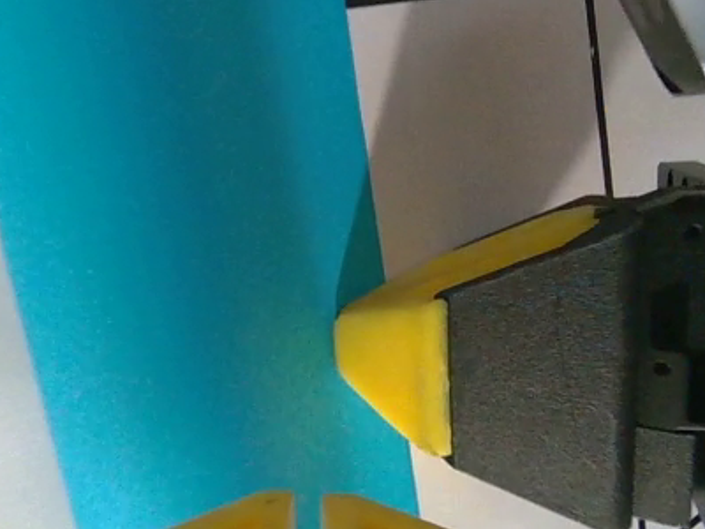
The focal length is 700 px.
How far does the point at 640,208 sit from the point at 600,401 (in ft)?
0.119

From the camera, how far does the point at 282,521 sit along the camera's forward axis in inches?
3.14

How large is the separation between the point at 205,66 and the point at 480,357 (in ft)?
0.265

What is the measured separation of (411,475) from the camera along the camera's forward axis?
185mm

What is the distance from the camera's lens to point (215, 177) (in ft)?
0.479

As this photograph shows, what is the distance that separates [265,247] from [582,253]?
6.6cm

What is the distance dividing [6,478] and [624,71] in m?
0.207

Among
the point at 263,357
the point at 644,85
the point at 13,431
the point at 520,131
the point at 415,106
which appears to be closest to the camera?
the point at 13,431

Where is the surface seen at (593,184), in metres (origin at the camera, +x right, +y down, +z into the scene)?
(0.074, -0.025, 0.221)

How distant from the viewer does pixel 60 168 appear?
0.416ft

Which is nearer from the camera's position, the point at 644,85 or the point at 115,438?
the point at 115,438

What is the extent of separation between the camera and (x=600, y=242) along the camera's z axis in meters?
0.125

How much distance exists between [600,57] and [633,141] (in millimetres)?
31

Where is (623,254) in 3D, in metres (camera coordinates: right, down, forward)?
(0.046, -0.002, 0.124)

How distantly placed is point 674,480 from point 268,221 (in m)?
0.096

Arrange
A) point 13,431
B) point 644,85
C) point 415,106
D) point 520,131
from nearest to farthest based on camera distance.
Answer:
point 13,431 → point 415,106 → point 520,131 → point 644,85

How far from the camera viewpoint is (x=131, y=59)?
133 millimetres

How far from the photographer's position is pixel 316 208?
0.161 m

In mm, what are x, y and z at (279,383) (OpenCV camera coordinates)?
(-17, 27, 159)

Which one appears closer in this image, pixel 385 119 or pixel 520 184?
pixel 385 119

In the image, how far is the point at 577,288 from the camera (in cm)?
12.7

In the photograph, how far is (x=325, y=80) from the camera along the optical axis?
0.526 feet

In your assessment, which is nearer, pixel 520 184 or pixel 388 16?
pixel 388 16
